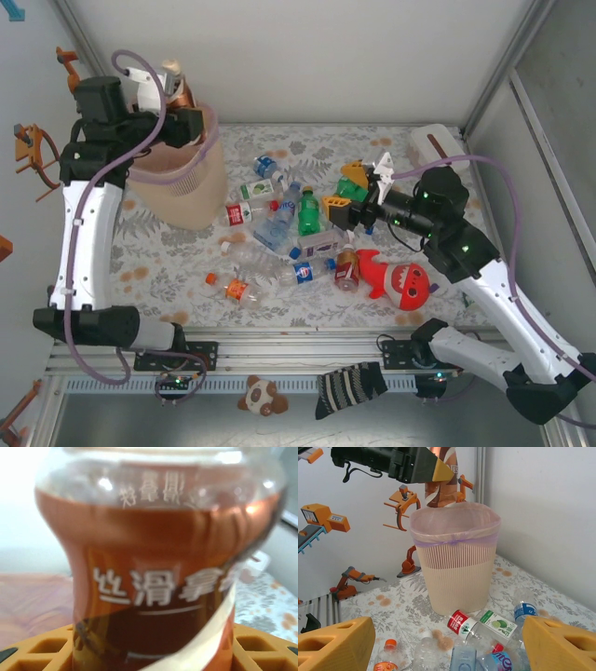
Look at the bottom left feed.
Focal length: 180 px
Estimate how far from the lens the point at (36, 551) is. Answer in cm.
53.6 centimetres

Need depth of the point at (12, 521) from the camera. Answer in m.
0.449 metres

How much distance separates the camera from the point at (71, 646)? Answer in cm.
6.4 centimetres

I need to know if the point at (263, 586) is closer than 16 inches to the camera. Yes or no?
no

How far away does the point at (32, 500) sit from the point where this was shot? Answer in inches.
17.3 inches

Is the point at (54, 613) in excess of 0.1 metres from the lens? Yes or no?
yes

